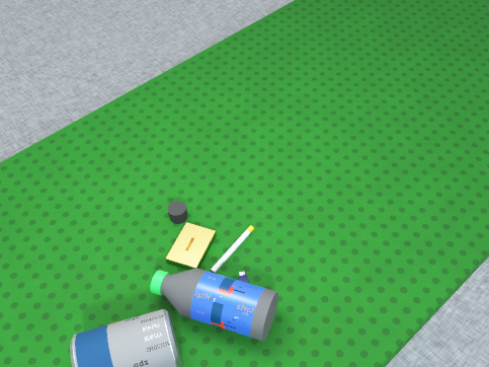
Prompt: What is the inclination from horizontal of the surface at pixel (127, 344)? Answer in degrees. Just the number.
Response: 12

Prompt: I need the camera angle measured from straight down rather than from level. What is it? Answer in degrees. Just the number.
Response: 41

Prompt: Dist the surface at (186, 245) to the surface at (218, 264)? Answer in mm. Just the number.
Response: 52

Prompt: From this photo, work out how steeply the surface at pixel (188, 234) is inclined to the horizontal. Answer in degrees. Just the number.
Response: 3

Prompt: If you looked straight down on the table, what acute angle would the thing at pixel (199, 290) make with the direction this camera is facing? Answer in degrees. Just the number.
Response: 67

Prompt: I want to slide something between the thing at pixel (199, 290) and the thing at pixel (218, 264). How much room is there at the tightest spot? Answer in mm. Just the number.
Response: 18

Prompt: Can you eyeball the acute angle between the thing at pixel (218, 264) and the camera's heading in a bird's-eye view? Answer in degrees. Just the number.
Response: 40

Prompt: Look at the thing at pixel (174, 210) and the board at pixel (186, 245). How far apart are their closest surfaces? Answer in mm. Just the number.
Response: 10

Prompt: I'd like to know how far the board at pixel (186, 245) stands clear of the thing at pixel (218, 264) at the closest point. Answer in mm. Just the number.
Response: 16

